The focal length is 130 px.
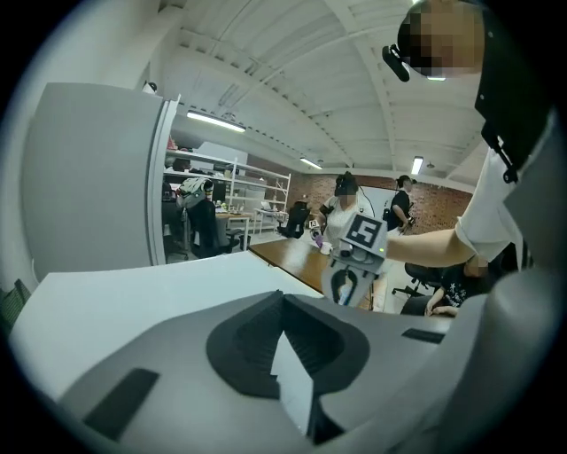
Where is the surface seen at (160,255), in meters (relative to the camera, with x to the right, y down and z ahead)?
(-0.545, 0.136, 0.474)

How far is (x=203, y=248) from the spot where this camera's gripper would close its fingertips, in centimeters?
185.7

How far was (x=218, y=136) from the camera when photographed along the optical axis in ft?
11.51

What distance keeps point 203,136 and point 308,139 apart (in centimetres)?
324.3

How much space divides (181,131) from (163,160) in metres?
4.11

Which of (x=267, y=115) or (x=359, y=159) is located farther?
(x=359, y=159)

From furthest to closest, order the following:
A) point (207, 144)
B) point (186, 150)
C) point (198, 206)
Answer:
point (207, 144)
point (186, 150)
point (198, 206)

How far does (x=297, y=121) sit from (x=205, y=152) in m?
3.21

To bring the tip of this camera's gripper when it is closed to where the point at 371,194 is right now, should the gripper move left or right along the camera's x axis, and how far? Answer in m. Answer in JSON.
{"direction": "right", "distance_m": 2.078}

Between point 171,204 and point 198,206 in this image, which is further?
point 171,204

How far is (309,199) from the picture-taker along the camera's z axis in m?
5.89

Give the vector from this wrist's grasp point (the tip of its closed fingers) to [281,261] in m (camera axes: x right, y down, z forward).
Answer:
(-0.013, 0.227, 0.927)

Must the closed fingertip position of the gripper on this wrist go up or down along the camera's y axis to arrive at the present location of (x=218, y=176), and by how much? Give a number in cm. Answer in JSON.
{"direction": "up", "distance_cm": 137.4}

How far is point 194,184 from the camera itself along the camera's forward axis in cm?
130.4

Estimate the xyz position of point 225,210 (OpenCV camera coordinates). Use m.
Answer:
(-1.281, -0.346, 2.898)

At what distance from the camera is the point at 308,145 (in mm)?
4222

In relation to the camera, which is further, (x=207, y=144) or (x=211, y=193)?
(x=207, y=144)

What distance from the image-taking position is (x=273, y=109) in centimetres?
243.5

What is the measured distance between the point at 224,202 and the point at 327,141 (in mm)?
3336

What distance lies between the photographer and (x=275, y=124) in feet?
10.29

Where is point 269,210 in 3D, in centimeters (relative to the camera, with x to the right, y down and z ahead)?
(-40.1, -50.4, 438.9)

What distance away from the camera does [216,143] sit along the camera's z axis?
360.2 centimetres

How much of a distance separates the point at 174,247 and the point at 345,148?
5500mm

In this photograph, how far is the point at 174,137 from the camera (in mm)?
2850

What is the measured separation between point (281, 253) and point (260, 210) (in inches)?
124.76

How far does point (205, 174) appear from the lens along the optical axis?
313.1 cm

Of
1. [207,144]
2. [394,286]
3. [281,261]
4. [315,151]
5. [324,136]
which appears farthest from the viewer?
[315,151]
